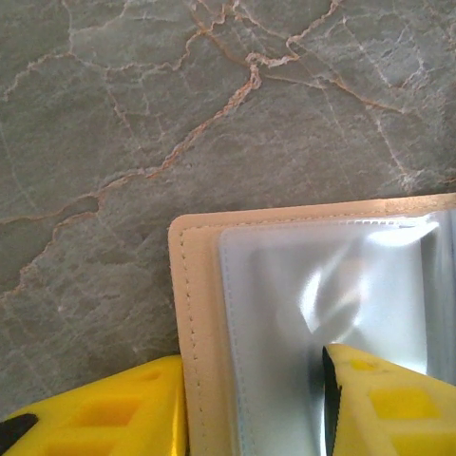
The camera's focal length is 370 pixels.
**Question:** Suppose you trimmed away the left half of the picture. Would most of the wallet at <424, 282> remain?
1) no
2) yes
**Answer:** 2) yes

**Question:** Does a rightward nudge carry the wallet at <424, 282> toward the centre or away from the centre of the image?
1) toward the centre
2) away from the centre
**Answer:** 2) away from the centre

